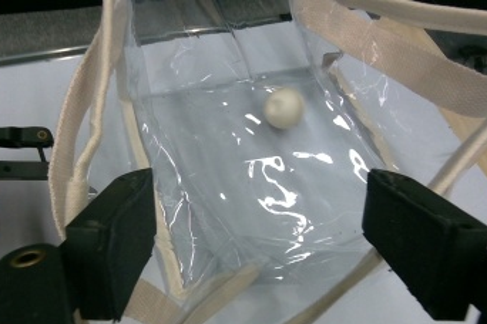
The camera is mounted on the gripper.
1. Who's closer to the camera, the bag at (262, 246) or the white ball at (284, 104)?
the bag
2. Grasp planning: width of the white ball at (284, 104)?
0.04 meters
